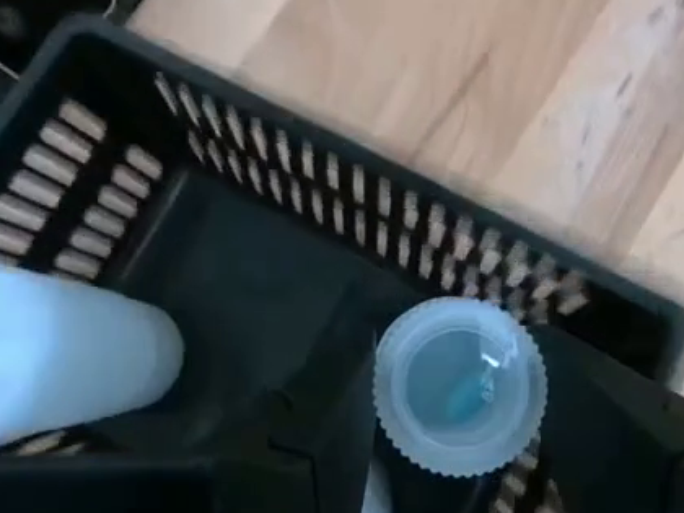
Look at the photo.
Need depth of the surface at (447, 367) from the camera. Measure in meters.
0.088 meters
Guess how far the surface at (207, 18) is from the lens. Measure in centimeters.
18.1 centimeters
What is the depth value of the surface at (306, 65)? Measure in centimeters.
17.3 centimeters
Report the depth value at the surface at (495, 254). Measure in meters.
0.111 meters
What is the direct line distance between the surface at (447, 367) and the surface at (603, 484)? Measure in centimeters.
2.9 centimeters
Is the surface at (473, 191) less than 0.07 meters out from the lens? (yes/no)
No
